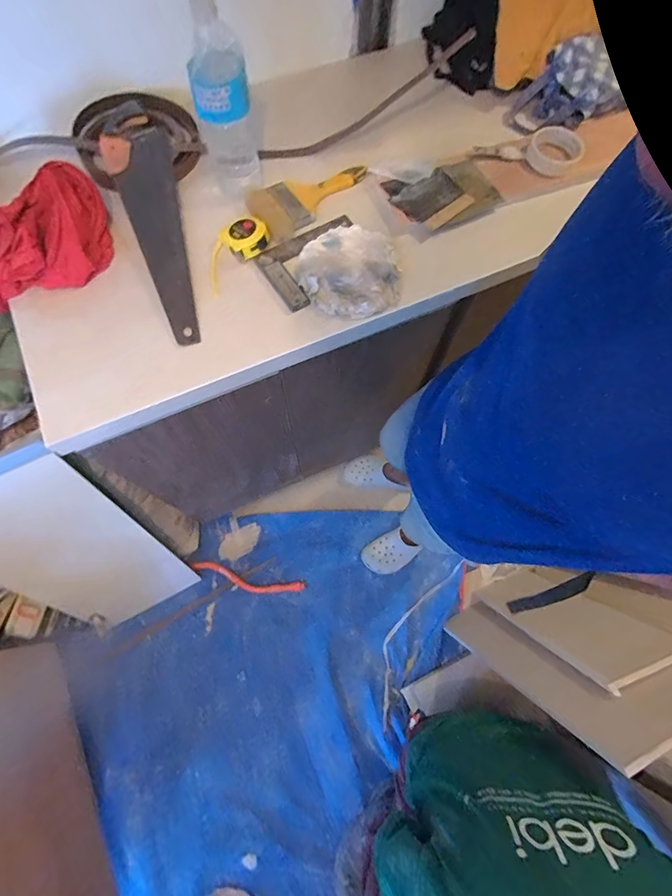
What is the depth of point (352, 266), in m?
0.671
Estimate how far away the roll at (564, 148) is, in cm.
76.5
